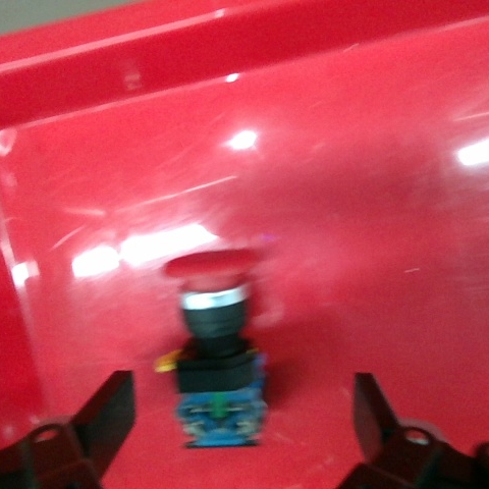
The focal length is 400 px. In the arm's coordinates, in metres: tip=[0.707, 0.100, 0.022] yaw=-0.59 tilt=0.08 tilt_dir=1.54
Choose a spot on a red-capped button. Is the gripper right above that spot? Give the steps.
Red-capped button: pixel (216, 346)
Going straight down, the gripper lands at: (244, 398)
Error right in the picture ≈ -0.011 m
Error up in the picture ≈ 0.022 m
Picture right, in the arm's axes = (cos(yaw), sin(yaw)) = (cos(-0.59), sin(-0.59)) = (0.831, -0.556)
Picture up, in the arm's axes = (-sin(yaw), cos(yaw)) = (0.556, 0.831)
Move = error right × picture right + error up × picture up = -0.011 × (0.831, -0.556) + 0.022 × (0.556, 0.831) = (0.003, 0.024) m
New position = tip + move = (0.707, 0.100) + (0.003, 0.024) = (0.710, 0.124) m
Distance to move = √(0.003² + 0.024²) = 0.024 m
Lined up (within 0.02 m)? 0.024 ≥ 0.02, so no
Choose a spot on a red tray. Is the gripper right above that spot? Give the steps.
Red tray: pixel (449, 254)
Going straight down, the gripper lands at: (244, 398)
Error right in the picture ≈ 0.093 m
Error up in the picture ≈ 0.057 m
Picture right, in the arm's axes = (cos(yaw), sin(yaw)) = (cos(-0.59), sin(-0.59)) = (0.831, -0.556)
Picture up, in the arm's axes = (-sin(yaw), cos(yaw)) = (0.556, 0.831)
Move = error right × picture right + error up × picture up = 0.093 × (0.831, -0.556) + 0.057 × (0.556, 0.831) = (0.109, -0.004) m
New position = tip + move = (0.707, 0.100) + (0.109, -0.004) = (0.816, 0.096) m
Distance to move = √(0.109² + (-0.004)²) = 0.109 m
Lined up (within 0.02 m)? 0.109 ≥ 0.02, so no
